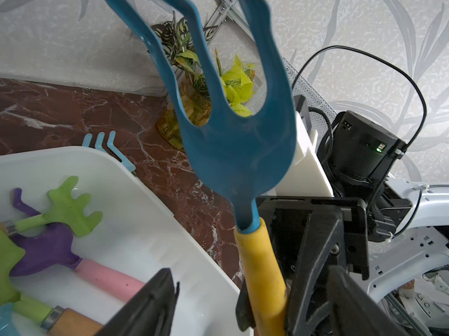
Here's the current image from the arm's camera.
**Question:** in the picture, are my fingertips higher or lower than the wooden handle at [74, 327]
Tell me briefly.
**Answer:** The fingertips are higher in the picture.

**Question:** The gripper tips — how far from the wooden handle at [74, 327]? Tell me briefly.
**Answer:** The gap between the jaw tips and the wooden handle at [74, 327] is about 232 mm.

